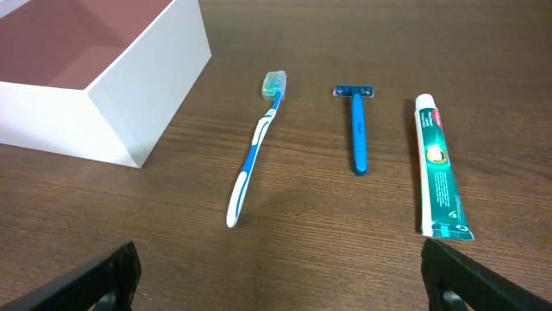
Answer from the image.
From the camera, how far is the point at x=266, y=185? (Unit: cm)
It's about 24.8 cm away.

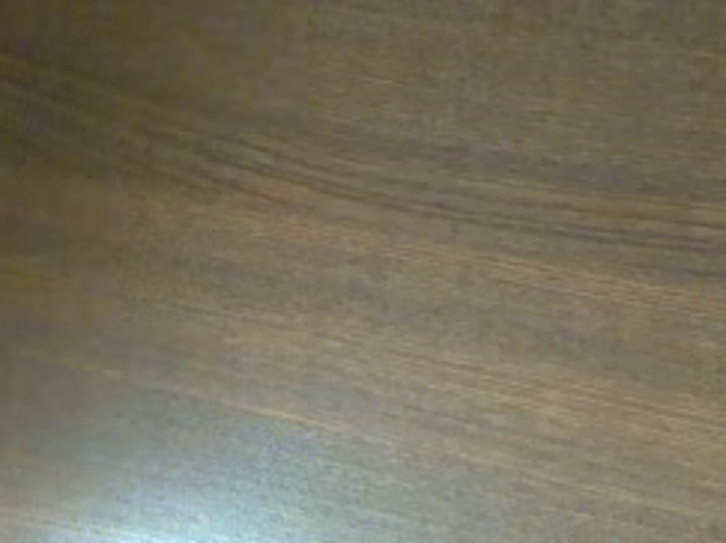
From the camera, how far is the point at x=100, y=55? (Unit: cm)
It's about 53.9 cm away.

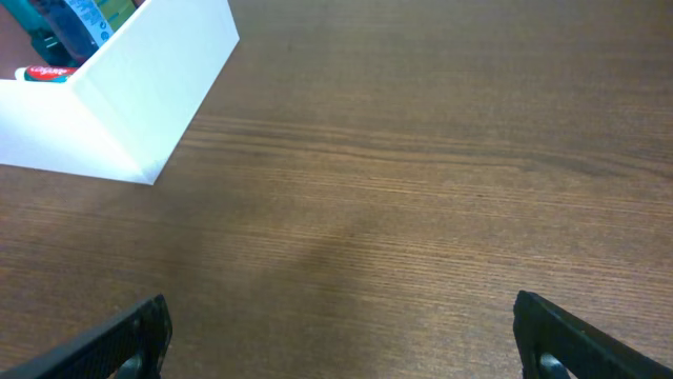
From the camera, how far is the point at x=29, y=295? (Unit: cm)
It's about 21.4 cm away.

